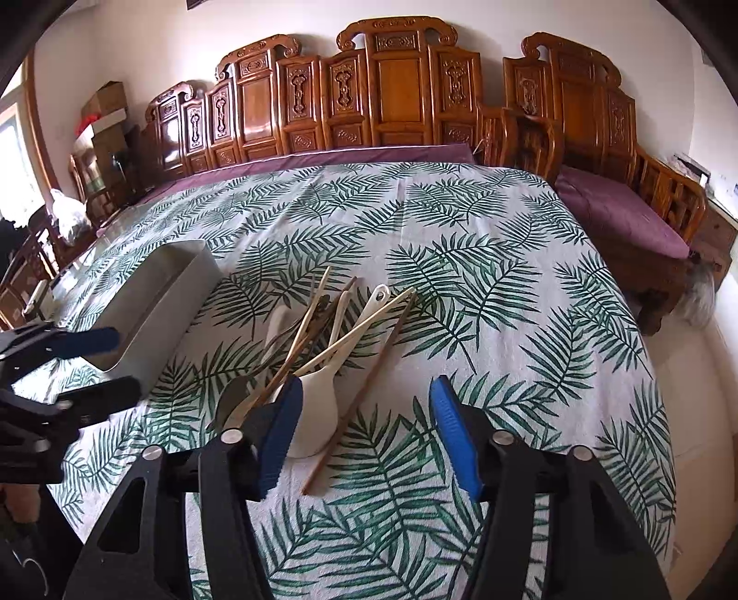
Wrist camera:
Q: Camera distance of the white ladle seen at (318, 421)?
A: 7.2 inches
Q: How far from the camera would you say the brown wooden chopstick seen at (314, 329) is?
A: 10.1 inches
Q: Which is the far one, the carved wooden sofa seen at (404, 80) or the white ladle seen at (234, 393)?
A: the carved wooden sofa
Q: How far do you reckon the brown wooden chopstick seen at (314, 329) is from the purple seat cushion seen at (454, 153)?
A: 37.9 inches
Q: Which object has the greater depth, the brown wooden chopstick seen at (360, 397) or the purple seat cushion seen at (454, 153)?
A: the purple seat cushion
